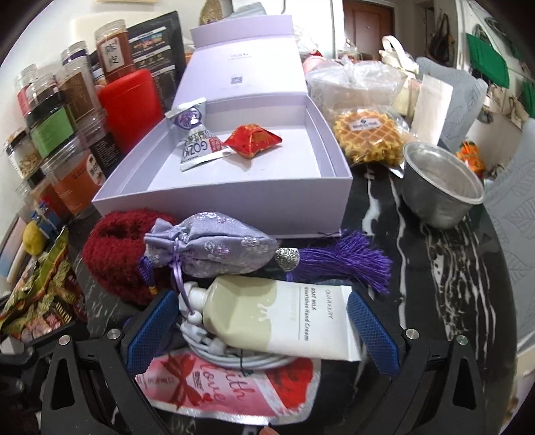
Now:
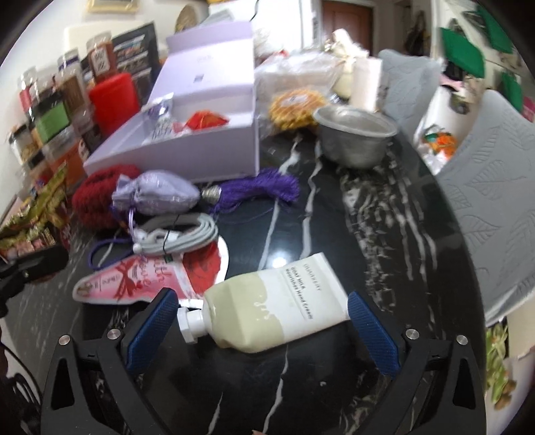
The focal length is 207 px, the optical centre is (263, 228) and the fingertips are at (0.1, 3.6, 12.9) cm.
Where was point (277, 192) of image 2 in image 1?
[369, 278]
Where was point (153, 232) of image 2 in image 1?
[220, 340]
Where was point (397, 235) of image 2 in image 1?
[472, 312]
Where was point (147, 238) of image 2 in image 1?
[211, 345]
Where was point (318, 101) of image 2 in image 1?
[394, 131]
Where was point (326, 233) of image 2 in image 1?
[419, 320]
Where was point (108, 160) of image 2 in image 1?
[128, 200]
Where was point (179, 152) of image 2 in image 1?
[234, 200]
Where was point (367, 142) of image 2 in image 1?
[461, 206]
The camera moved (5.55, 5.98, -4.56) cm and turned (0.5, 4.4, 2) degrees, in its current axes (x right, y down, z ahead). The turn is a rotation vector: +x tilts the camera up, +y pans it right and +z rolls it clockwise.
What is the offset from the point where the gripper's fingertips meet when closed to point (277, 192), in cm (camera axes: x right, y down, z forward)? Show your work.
In image 1: (369, 278)
Lens distortion: too large to triangulate
Estimated depth ≈ 18.2 cm
Right of the camera = (x - centre x) × depth / focal length = (277 - 263) × 18.2 / 207 = 1.2 cm
Down from the camera = (y - centre y) × depth / focal length = (192 - 228) × 18.2 / 207 = -3.2 cm
From the fingertips = (right, down, depth) - fingertips = (1.2, -3.2, 18.2) - (0.1, 3.6, 12.9) = (1.1, -6.8, 5.3) cm
If I closed now, would that point be between the fingertips? no
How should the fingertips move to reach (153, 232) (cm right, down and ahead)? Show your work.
In image 1: (220, 340)
Lens distortion: too large to triangulate
Estimated depth ≈ 13.9 cm
Right of the camera ≈ -8.2 cm
Down from the camera ≈ 0.3 cm
From the fingertips = (right, down, depth) - fingertips = (-8.2, 0.3, 13.9) - (0.1, 3.6, 12.9) = (-8.3, -3.3, 1.0) cm
If I closed now, would that point be between the fingertips? no
